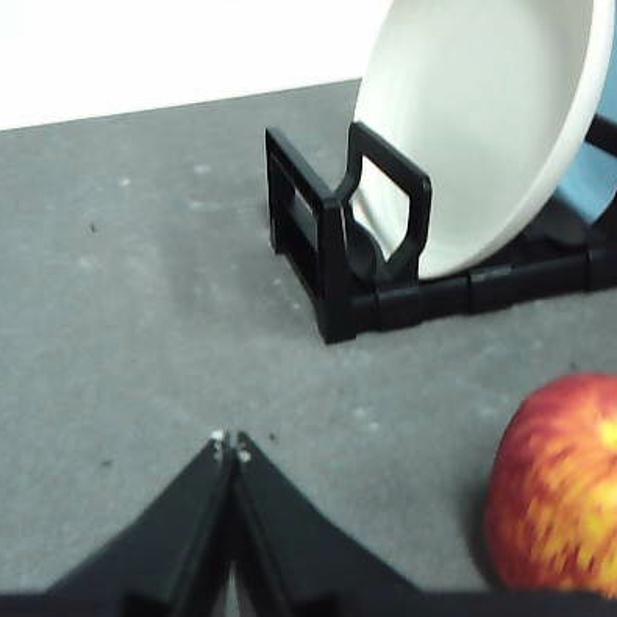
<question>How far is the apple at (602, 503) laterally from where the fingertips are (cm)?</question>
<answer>10.0 centimeters to the right</answer>
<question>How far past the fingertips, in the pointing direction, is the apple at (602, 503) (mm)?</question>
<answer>Around 48 millimeters</answer>
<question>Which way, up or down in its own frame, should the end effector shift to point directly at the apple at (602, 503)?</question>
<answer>Down</answer>
